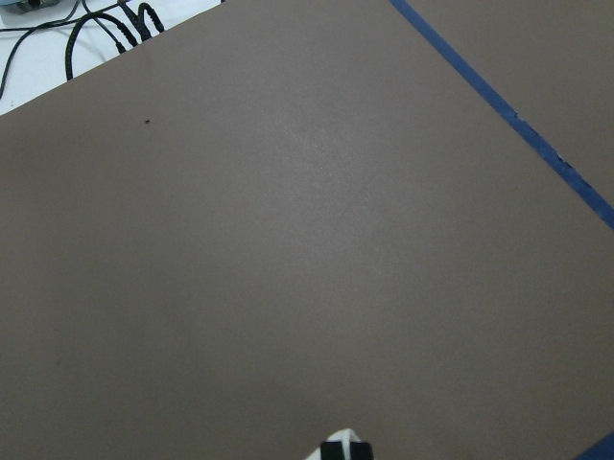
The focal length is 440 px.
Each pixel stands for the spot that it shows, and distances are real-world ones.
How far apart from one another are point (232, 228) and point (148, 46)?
187mm

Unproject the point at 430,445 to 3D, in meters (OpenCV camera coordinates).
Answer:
(0.061, 0.109, 0.223)

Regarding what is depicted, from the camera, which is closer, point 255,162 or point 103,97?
point 255,162

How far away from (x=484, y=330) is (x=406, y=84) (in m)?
0.177

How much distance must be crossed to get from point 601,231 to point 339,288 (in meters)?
0.155

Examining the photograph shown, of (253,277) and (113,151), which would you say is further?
(113,151)

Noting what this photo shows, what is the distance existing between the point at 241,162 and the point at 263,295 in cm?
9.7

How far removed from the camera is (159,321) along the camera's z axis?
0.879ft

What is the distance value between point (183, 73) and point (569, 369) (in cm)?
32.6

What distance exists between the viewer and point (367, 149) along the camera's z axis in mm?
299

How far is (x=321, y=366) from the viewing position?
245mm

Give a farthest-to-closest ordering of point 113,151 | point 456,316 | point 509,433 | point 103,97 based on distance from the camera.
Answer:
point 103,97, point 113,151, point 456,316, point 509,433

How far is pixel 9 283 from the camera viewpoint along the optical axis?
0.292m

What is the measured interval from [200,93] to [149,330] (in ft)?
0.587

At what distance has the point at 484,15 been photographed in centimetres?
33.2

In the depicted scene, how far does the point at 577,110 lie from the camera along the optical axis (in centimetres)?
29.0

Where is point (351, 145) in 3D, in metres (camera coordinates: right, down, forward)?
(0.029, -0.057, 0.301)

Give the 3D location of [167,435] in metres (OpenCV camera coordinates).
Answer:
(-0.076, 0.113, 0.241)

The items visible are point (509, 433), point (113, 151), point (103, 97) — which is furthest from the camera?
point (103, 97)

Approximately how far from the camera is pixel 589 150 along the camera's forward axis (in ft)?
0.908

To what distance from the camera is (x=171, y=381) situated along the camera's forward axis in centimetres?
25.2

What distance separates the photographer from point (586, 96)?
293mm

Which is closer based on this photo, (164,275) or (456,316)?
(456,316)
